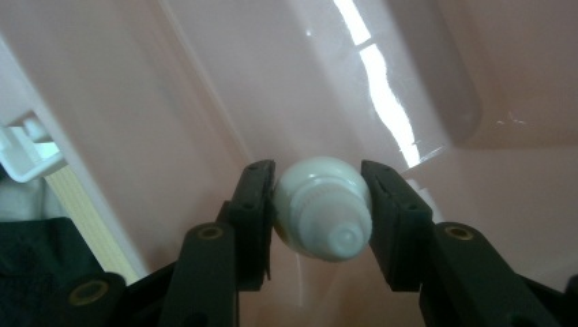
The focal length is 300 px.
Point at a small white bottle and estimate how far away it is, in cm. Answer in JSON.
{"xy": [322, 207], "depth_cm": 7.5}
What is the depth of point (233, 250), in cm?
6.4
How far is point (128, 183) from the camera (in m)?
0.075
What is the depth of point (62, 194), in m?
0.200
